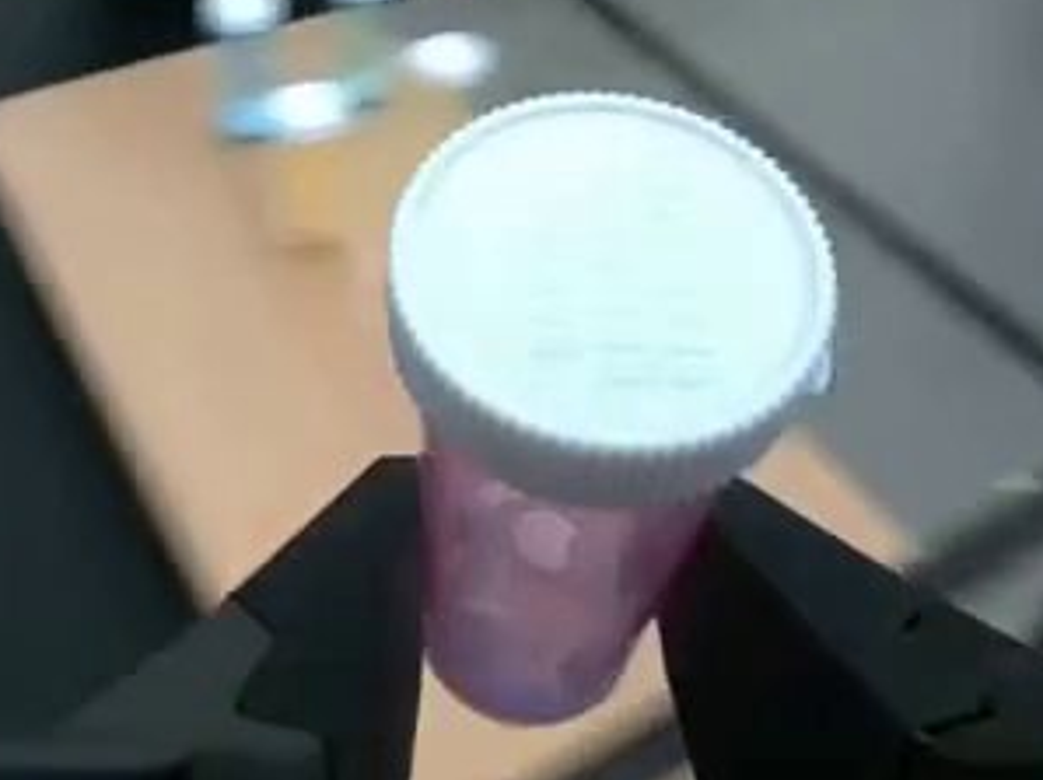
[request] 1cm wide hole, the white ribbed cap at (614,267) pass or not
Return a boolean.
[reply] false
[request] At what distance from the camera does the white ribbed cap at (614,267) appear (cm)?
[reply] 6.7cm
